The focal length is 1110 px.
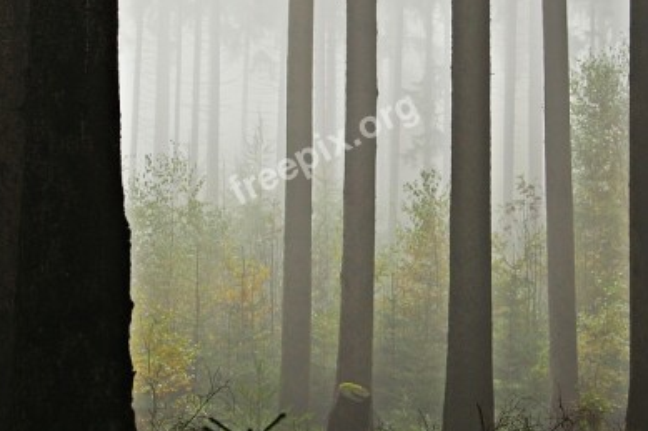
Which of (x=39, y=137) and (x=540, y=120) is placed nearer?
(x=39, y=137)

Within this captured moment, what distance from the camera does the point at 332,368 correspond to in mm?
23956

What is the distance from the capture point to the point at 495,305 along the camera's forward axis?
27.1 m

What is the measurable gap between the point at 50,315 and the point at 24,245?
0.43 metres

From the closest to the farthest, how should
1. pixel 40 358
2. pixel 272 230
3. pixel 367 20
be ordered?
pixel 40 358 < pixel 367 20 < pixel 272 230

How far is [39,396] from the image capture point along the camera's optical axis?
237 inches

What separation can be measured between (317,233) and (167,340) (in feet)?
33.1

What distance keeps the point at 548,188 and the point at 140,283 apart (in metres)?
10.6

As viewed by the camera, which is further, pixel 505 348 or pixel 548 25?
pixel 505 348

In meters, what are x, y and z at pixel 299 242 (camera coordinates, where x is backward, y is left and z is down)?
(-20.82, 0.46, 0.50)

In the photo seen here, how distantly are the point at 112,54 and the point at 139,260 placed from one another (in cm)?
2054

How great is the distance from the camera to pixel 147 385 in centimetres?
2060

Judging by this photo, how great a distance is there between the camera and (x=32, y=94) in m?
6.31

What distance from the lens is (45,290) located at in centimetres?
610

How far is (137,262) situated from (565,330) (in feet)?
35.8

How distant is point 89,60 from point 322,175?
98.0ft

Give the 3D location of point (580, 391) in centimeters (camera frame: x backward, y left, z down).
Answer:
(-2189, -507, 349)

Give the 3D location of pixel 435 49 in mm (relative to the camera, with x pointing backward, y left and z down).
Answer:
(-53131, -5359, -7992)

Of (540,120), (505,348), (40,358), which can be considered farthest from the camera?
(540,120)

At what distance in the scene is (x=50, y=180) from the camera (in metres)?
6.20

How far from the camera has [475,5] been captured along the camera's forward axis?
50.4ft

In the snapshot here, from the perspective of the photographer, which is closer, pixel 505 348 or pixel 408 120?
pixel 505 348

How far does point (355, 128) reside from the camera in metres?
18.1
